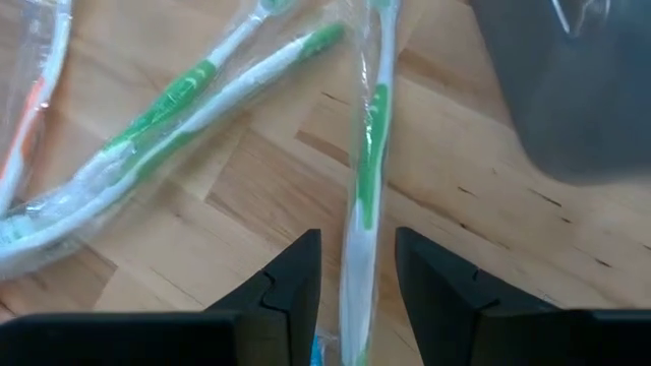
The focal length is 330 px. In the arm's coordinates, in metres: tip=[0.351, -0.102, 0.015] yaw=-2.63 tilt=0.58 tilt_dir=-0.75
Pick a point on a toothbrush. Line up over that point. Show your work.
Toothbrush: pixel (356, 296)
Spot straight below the gripper: (368, 238)
Error right in the image ~ -0.005 m
Error up in the image ~ -0.021 m
Image right, in the arm's axes = (cos(yaw), sin(yaw)) = (cos(-2.63), sin(-2.63)) = (-0.872, -0.490)
Image up, in the arm's axes = (-sin(yaw), cos(yaw)) = (0.490, -0.872)
Move = error right * image right + error up * image up = -0.005 * (-0.872, -0.490) + (-0.021) * (0.490, -0.872) = (-0.006, 0.021) m
Target = tip + move = (0.351, -0.102) + (-0.006, 0.021) = (0.345, -0.081) m
Length of the move = sqrt((-0.006)**2 + 0.021**2) = 0.022 m
Lined up before the move (within 0.02 m)? 0.022 >= 0.02, so no
